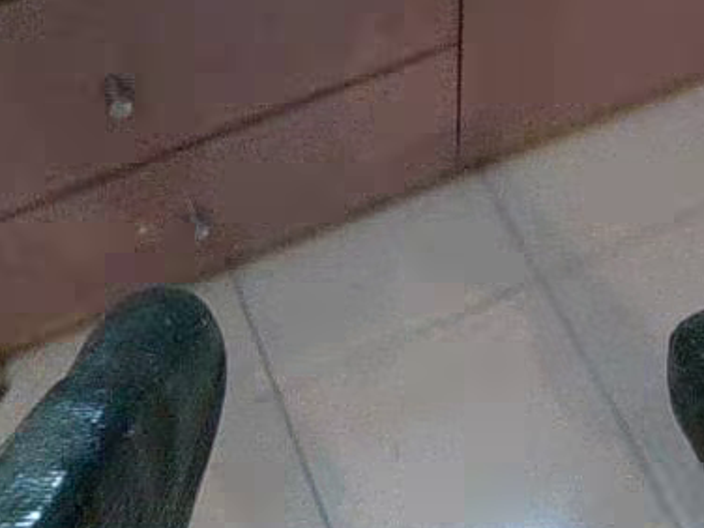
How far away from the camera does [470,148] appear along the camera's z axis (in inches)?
30.97

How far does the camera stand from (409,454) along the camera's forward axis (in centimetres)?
70.8

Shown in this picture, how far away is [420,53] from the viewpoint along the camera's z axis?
0.59 meters

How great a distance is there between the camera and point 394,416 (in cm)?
72.5

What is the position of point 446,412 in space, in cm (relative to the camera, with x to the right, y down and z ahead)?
(9.1, 14.3, 72.0)

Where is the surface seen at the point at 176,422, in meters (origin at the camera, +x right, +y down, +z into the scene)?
(-0.019, 0.017, 0.083)

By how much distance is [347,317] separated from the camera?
0.77 metres

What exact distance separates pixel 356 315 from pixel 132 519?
0.70m

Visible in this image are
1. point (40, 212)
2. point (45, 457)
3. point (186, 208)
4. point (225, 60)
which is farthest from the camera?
point (186, 208)

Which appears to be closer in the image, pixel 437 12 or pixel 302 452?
pixel 437 12

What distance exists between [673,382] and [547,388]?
64.6 cm

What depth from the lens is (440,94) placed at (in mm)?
665

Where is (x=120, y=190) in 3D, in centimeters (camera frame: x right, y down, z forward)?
(-17.5, -5.6, 59.8)

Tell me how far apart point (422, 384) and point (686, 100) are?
432 mm

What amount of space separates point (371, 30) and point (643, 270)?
1.273ft

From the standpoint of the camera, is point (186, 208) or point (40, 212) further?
point (186, 208)

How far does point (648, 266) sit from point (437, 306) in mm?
219

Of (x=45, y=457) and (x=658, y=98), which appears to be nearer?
(x=45, y=457)

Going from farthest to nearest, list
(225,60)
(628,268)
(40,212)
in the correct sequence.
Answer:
(628,268) > (40,212) > (225,60)

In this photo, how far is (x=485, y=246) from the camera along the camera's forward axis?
78.4cm

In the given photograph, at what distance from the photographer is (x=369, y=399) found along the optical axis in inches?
28.95

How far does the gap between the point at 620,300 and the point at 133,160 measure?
1.553ft

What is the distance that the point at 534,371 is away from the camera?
727 millimetres
